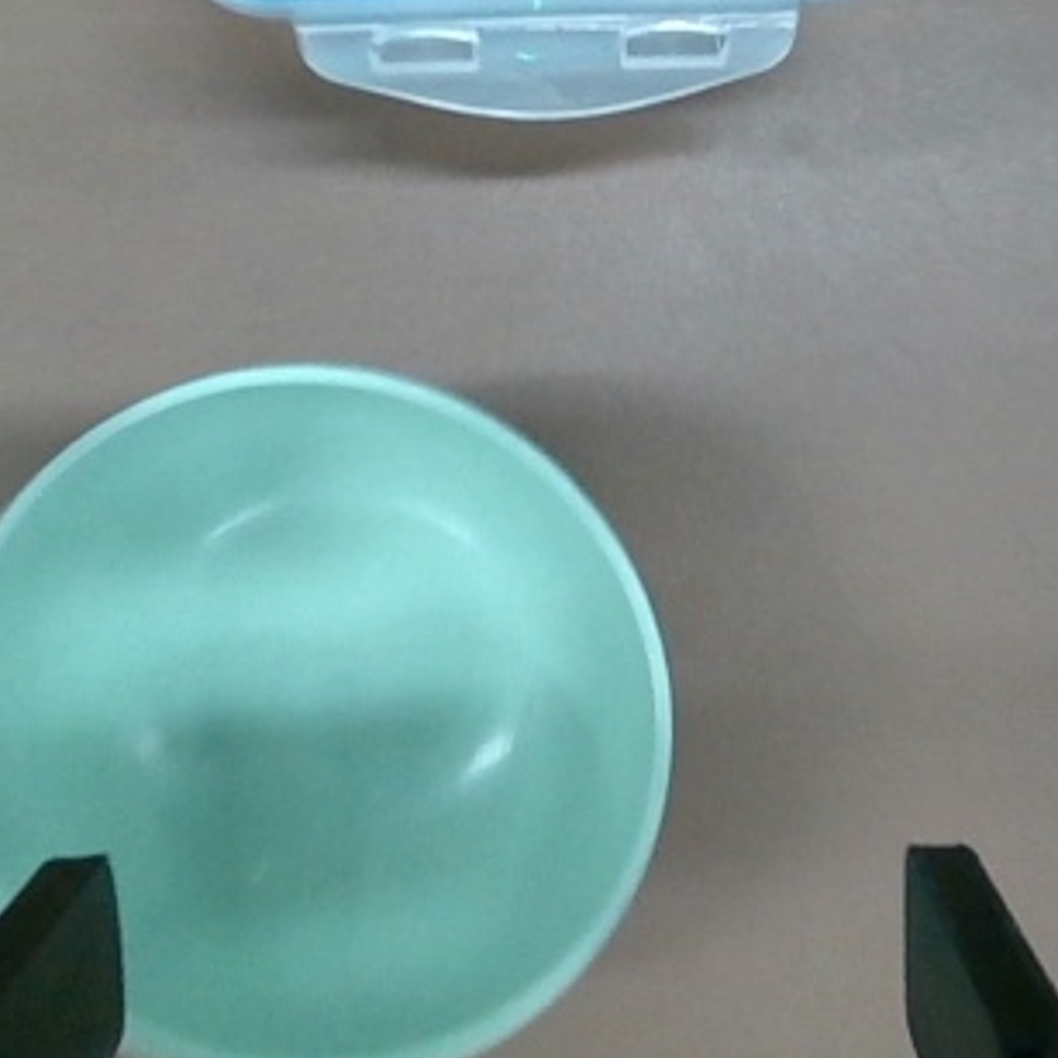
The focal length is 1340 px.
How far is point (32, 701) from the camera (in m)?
0.266
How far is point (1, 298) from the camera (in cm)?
28.5
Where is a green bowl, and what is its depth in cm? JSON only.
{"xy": [304, 646], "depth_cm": 28.8}
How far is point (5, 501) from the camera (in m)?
0.287
